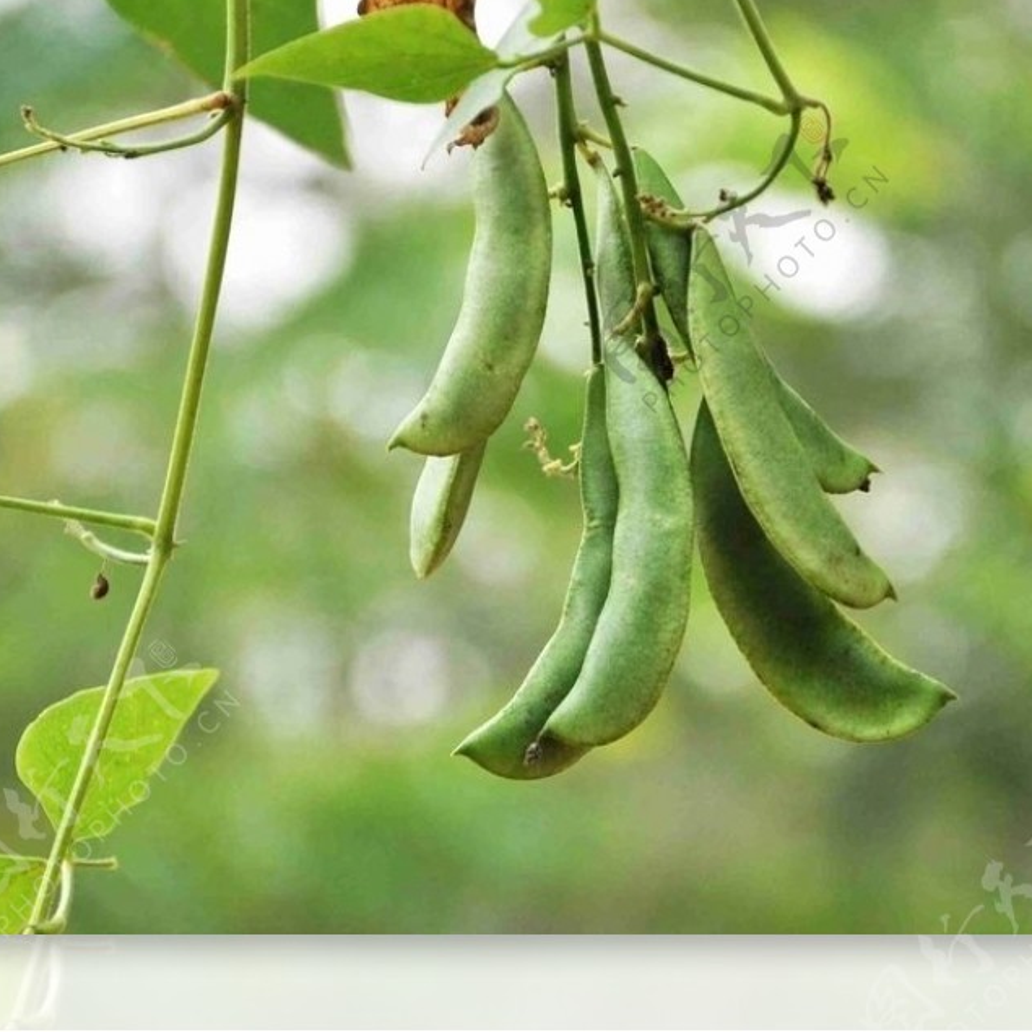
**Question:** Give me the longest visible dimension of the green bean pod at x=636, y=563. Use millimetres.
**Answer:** 76

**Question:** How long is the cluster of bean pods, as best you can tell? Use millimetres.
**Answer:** 137

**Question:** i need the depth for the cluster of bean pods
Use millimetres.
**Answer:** 606

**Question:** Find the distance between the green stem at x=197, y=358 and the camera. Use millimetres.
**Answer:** 658

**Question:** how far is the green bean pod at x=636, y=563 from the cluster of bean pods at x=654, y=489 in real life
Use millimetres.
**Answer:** 15

